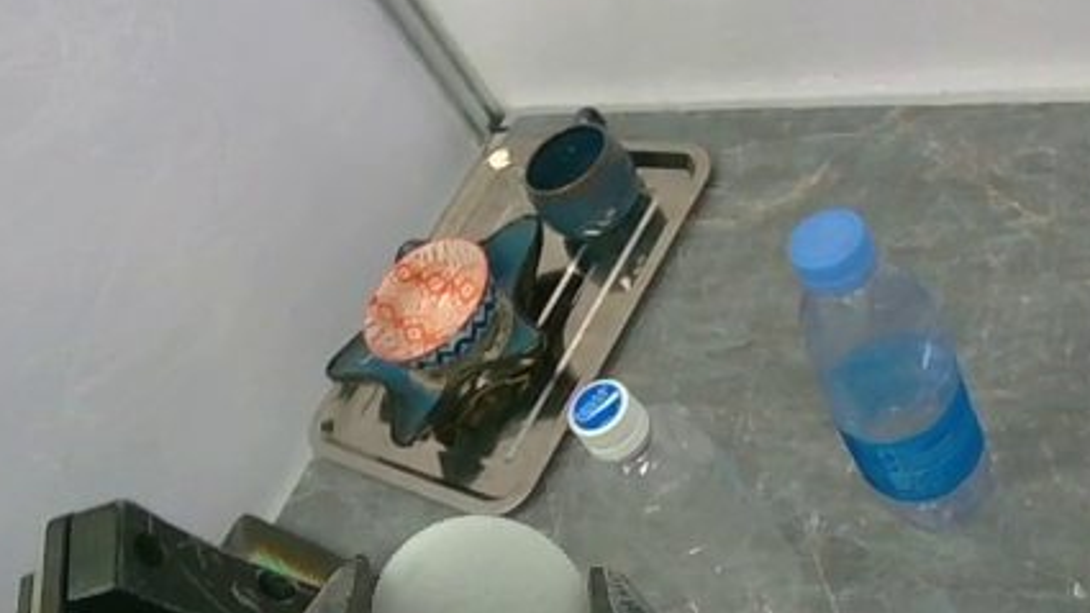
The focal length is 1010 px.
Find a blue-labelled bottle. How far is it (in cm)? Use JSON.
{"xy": [878, 342], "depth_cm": 43.6}
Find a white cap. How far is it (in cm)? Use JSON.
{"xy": [603, 414], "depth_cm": 43.9}
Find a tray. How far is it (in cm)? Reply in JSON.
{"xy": [486, 478], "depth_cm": 74.7}
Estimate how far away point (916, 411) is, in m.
0.463
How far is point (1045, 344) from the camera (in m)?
0.575
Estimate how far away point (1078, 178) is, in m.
0.620
